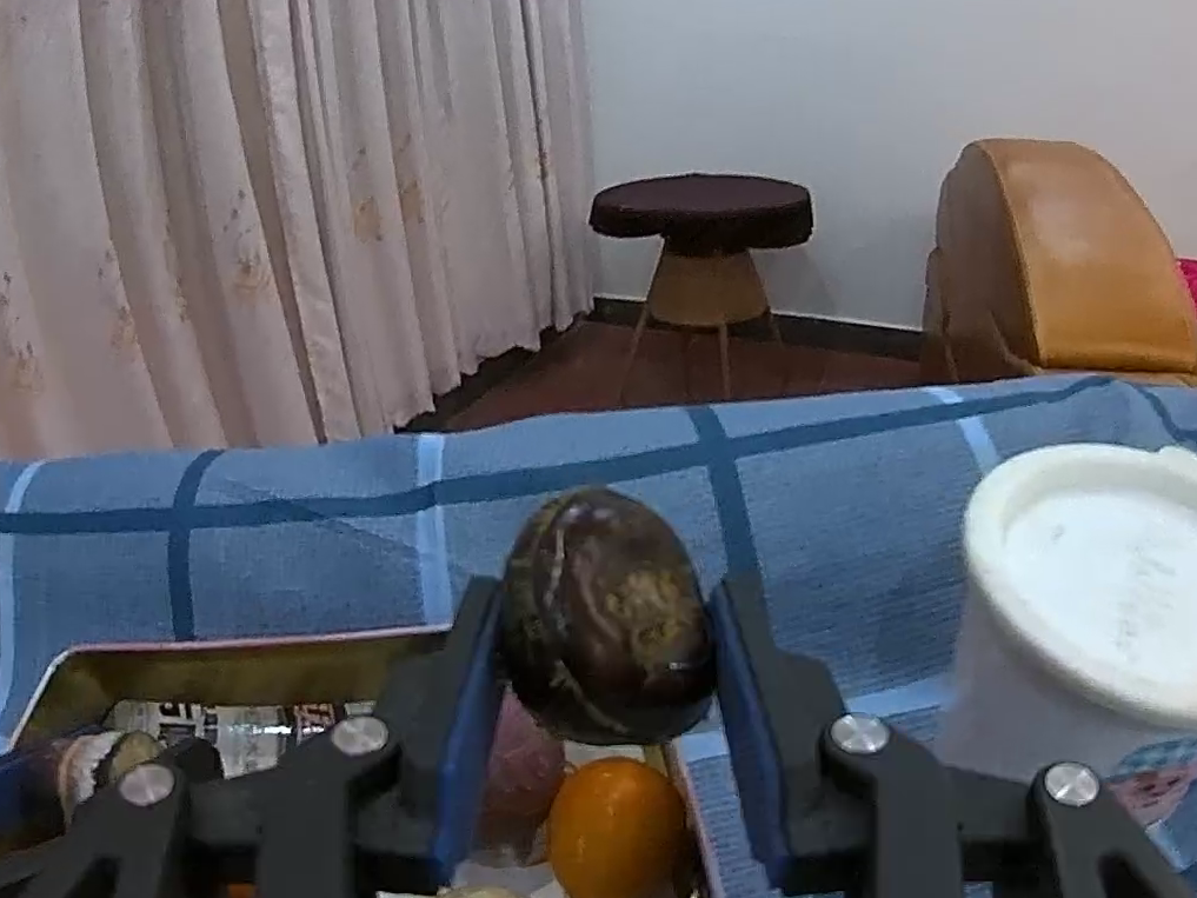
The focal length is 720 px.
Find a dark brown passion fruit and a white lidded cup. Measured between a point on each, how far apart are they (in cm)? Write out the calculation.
Dark brown passion fruit: at (609, 614), depth ≈ 10.2 cm
White lidded cup: at (1132, 626), depth ≈ 11.5 cm
Difference across the image ≈ 11.0 cm
Depth difference = 11.5 - 10.2 = 1.3 cm
Straight-line distance = sqrt(difference across the image^2 + depth difference^2) = sqrt(11.0^2 + 1.3^2) = 11.1 cm
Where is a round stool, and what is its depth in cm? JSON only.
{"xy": [703, 232], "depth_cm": 183.4}
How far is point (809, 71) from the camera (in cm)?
202.2
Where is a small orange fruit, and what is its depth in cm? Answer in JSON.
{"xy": [614, 832], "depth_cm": 15.2}
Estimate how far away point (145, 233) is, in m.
1.050
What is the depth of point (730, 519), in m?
0.239
